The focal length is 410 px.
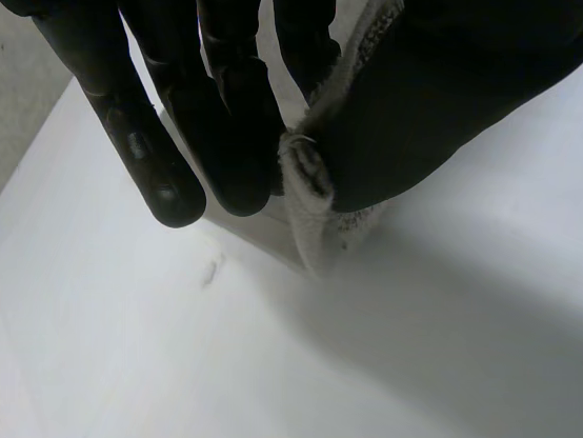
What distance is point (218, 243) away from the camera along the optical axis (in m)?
0.291

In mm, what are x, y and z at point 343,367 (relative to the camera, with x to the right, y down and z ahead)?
(26, 75, 207)

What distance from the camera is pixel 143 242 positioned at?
13.69 inches

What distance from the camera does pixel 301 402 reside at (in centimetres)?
21.2

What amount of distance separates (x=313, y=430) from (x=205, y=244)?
14.7 cm

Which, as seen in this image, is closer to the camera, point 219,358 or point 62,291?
point 219,358

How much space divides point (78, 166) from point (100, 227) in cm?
14.6

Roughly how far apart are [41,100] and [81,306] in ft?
1.512

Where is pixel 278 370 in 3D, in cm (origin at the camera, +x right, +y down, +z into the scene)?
(-0.7, 8.3, 22.6)

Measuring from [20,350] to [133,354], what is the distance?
20.0cm

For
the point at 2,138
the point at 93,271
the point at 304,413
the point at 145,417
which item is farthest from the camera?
the point at 2,138

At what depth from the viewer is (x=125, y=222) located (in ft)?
1.241

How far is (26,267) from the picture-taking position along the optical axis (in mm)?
481

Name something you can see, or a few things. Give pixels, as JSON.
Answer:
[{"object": "towel", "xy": [308, 175]}]

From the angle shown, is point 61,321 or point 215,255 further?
point 61,321

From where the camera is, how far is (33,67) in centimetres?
64.8

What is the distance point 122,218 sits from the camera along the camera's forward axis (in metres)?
0.385

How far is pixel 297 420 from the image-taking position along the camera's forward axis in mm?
210
